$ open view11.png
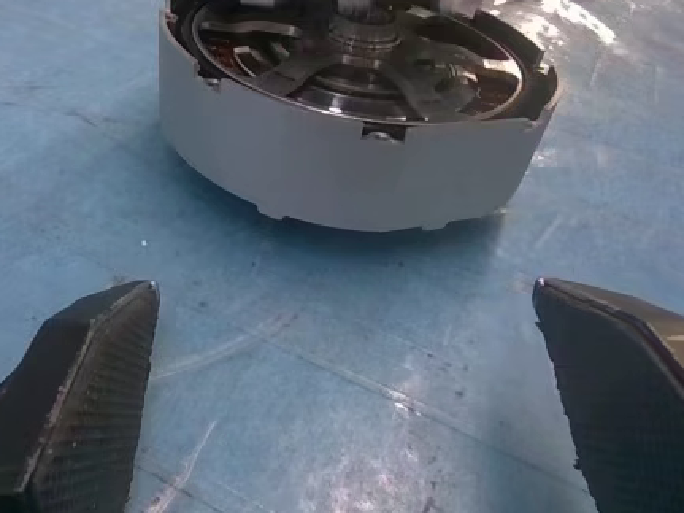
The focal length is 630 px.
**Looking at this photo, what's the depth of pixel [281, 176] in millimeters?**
119 mm

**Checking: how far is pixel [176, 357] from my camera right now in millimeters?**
108 mm

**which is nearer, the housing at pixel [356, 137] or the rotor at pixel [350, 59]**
the housing

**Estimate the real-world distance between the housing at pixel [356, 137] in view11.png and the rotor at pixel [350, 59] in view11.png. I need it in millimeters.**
32 mm

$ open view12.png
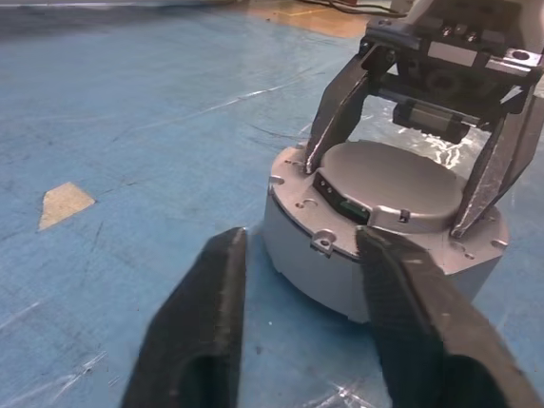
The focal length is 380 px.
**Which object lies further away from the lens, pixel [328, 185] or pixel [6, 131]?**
pixel [6, 131]

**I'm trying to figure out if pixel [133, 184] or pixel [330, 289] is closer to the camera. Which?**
pixel [330, 289]

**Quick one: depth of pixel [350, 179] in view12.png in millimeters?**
138 mm

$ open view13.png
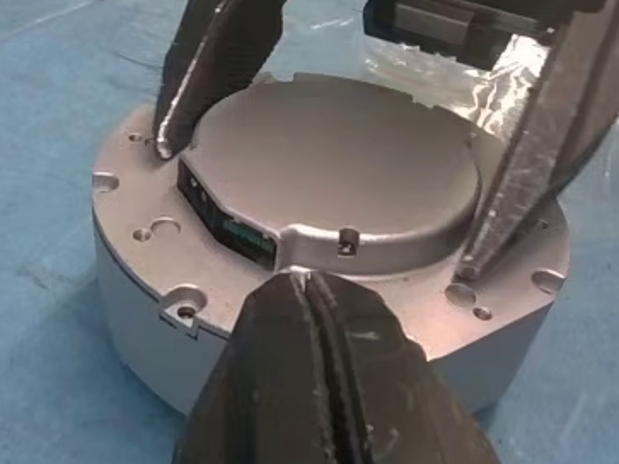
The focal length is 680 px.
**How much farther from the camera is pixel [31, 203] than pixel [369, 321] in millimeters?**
90 mm

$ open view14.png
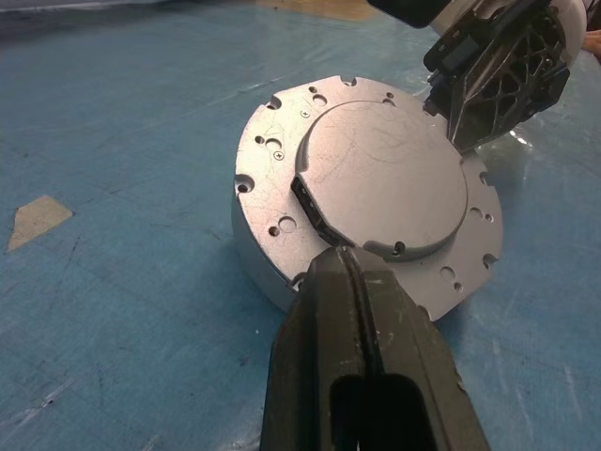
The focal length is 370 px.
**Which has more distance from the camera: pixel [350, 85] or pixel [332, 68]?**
pixel [332, 68]

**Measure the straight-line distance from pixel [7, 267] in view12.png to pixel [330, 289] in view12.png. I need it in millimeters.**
121 mm

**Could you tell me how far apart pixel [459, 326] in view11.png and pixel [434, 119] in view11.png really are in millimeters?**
41 mm

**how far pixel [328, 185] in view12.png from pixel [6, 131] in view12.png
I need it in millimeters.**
209 mm

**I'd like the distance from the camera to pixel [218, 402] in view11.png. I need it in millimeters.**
103 mm

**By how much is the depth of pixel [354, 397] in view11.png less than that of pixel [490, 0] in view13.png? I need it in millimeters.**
46 mm

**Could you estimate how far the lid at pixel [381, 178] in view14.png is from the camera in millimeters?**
115 mm

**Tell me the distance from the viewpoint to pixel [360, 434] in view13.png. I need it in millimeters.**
65 mm

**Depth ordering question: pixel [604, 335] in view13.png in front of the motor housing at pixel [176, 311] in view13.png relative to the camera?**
no

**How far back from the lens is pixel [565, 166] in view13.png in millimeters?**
119 mm

